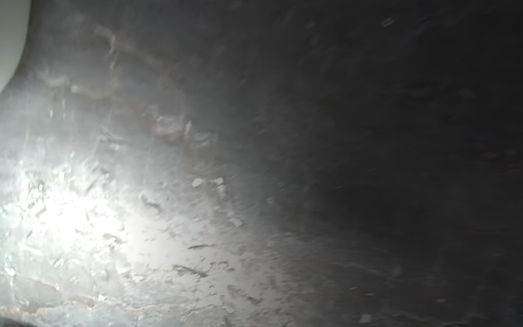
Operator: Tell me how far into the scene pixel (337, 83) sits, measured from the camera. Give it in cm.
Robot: 15.3 centimeters
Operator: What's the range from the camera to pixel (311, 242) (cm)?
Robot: 16.5 centimeters
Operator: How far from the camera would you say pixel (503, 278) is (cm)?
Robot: 16.2 centimeters
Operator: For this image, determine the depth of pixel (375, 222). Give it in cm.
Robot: 16.2 centimeters
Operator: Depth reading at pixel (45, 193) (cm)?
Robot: 16.9 centimeters
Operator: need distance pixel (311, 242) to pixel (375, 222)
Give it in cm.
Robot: 2.7 centimeters
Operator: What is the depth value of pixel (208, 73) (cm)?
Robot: 15.6 centimeters
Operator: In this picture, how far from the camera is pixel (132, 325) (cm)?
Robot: 17.9 centimeters
